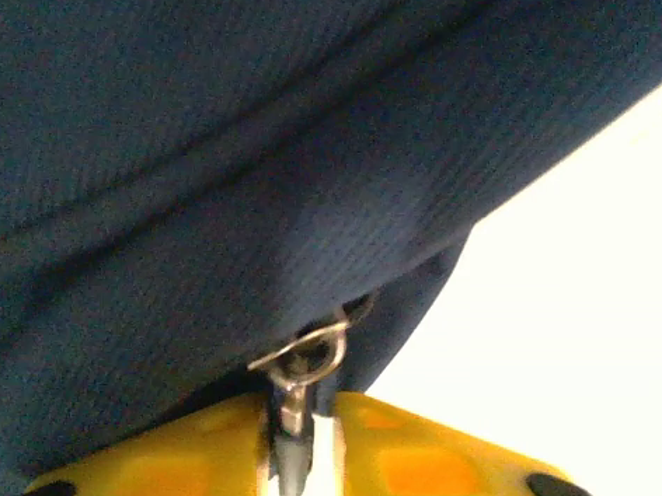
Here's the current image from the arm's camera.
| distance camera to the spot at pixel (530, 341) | 199 mm. |
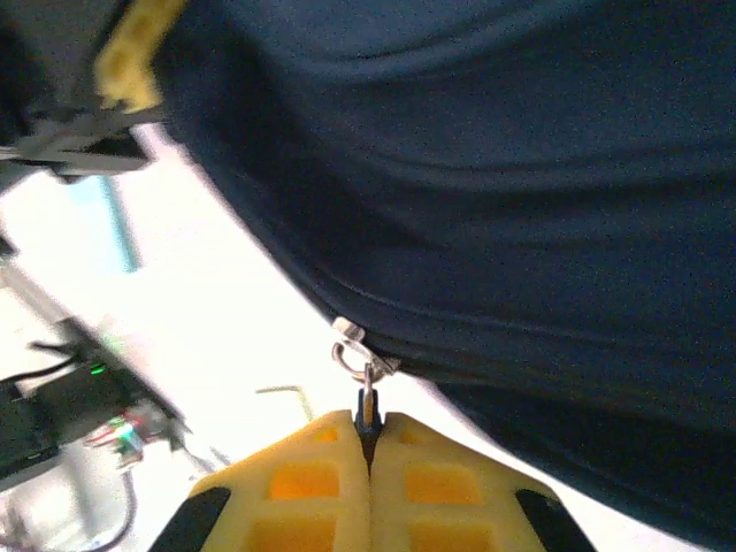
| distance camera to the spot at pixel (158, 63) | 125 mm. |
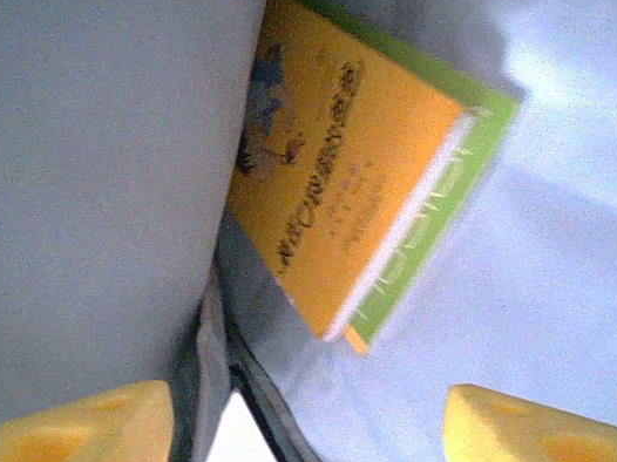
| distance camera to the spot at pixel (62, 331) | 177 mm. |
